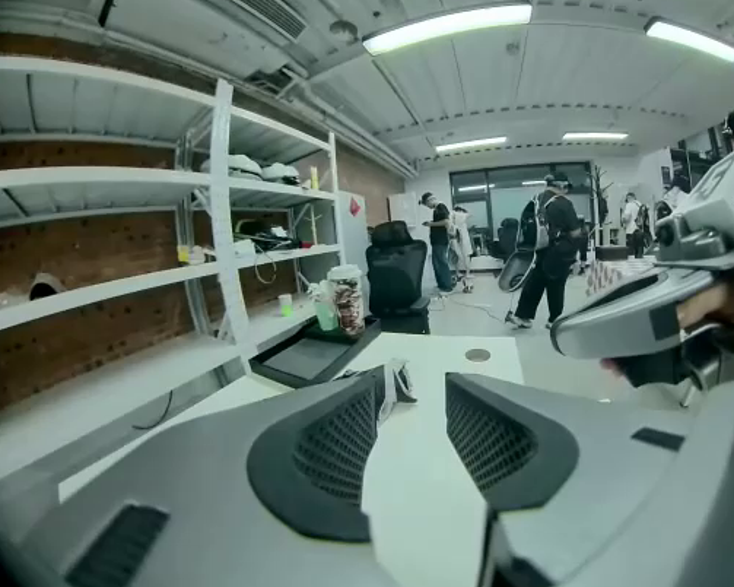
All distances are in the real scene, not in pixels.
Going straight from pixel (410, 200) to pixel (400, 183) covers 4.1 feet.
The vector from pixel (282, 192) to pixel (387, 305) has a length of 3.6 feet.
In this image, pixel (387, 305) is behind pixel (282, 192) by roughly 1.3 feet.
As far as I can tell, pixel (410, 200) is 12.7 feet from the camera.
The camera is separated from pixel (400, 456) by 0.9 feet.
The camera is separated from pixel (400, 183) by 15.7 feet.
